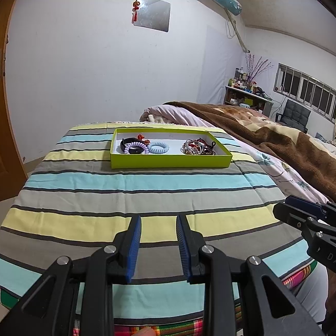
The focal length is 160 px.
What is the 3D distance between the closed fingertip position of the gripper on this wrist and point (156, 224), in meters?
0.099

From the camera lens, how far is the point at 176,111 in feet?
2.578

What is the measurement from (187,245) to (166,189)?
20.3 cm

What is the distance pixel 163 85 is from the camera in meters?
1.530

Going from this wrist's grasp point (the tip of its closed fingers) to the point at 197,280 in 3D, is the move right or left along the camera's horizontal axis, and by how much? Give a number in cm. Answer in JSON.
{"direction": "right", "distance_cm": 2.4}

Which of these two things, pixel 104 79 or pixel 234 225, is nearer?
pixel 234 225

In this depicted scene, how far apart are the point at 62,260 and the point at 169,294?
0.133 meters

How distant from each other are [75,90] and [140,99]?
2.143 ft

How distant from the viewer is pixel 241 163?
1.301 ft

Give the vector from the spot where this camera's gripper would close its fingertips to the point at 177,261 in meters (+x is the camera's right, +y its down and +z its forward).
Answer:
(0.022, 0.073, 0.044)

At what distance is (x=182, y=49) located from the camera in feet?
4.598

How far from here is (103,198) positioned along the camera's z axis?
0.244 metres

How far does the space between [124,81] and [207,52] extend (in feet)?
4.008

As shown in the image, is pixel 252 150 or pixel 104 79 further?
pixel 104 79

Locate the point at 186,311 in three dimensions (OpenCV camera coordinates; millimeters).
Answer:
(23, 150, 115)

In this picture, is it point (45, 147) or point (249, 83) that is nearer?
point (45, 147)

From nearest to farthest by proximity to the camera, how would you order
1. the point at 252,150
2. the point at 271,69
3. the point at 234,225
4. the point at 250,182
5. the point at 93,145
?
the point at 234,225 → the point at 250,182 → the point at 93,145 → the point at 252,150 → the point at 271,69

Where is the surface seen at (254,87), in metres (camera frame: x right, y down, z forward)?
(1.451, -1.363, 2.130)

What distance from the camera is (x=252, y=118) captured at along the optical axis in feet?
3.926

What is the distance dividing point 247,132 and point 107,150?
0.697 meters

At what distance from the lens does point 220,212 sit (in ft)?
0.826

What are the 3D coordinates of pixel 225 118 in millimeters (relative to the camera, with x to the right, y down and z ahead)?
(313, -267, 796)

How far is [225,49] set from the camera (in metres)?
1.778

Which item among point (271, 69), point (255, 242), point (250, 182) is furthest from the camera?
point (271, 69)

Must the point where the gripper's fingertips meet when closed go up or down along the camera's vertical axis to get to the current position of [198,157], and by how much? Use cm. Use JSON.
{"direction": "up", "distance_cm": 6.6}

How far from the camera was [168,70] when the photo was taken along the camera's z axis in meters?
1.466

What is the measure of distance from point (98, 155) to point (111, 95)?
1128 mm
